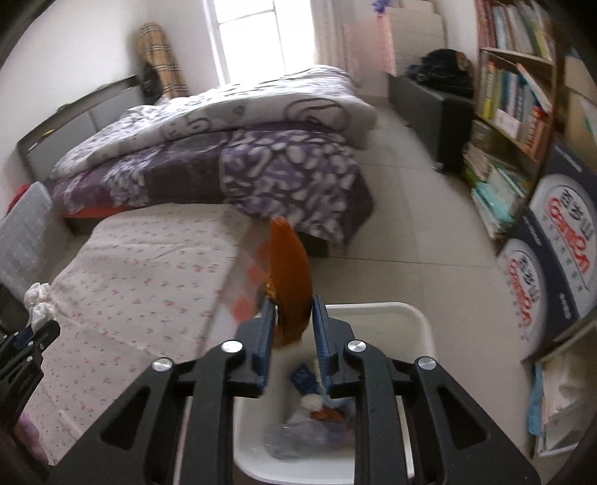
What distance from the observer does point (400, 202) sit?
0.816m

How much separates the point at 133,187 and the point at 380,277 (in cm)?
77.2

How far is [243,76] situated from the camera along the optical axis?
2022 millimetres

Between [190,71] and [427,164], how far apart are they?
268.9 cm

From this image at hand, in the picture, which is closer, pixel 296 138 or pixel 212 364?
pixel 212 364

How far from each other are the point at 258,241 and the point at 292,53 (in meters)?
2.329

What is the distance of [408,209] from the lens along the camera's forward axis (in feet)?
2.566

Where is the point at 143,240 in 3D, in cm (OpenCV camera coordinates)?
(-32.0, -1.5, 41.7)

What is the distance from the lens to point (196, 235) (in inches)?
16.00

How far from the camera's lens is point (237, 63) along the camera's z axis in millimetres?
1903

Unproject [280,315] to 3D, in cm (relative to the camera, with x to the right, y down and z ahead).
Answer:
(-0.7, 3.5, 11.5)

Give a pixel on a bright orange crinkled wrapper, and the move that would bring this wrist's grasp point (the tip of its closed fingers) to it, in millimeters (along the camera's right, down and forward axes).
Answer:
[291,269], offset (-2, -26, -16)

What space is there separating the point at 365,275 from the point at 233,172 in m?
0.434

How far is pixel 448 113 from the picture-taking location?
689 mm

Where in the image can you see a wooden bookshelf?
(515, 112)

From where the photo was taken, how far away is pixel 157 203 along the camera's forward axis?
557 mm

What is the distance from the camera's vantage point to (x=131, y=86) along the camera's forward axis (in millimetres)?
1493

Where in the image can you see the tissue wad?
[37, 302]

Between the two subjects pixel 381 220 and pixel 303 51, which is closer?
pixel 381 220

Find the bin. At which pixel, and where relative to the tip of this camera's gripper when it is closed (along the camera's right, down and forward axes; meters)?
(422, 328), offset (0.158, 0.065, 0.111)

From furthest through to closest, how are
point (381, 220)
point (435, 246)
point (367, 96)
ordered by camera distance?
1. point (367, 96)
2. point (381, 220)
3. point (435, 246)
